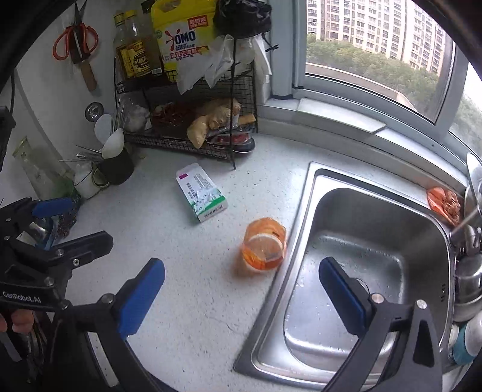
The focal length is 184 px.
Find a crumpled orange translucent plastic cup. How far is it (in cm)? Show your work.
Position in the image: (263, 244)
Opposite edges: (243, 239), (285, 250)
Apparent size = sqrt((285 - 243)**2 + (250 - 239)**2) = 43 px
Actual size ~ 5.3 cm
Depth = focal length * actual size / apparent size = 184 * 5.3 / 43 = 22.7 cm
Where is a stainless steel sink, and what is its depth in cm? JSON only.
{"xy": [376, 256], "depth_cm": 40.6}
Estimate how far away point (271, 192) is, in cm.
32.9
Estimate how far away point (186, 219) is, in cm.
30.8
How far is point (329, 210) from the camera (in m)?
0.372
